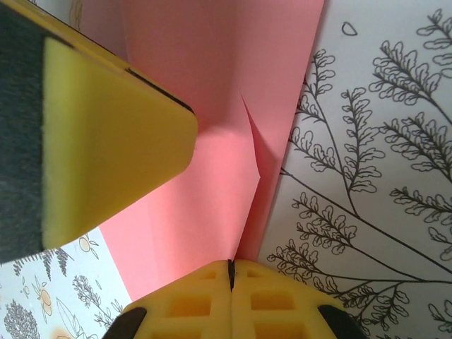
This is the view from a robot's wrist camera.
Operator: Determine the left-right offset of the paper at [360, 227] from the fingertips. Report lengths in centimeters. Reply in plain English.
Robot: 3.4 centimetres right, approximately.
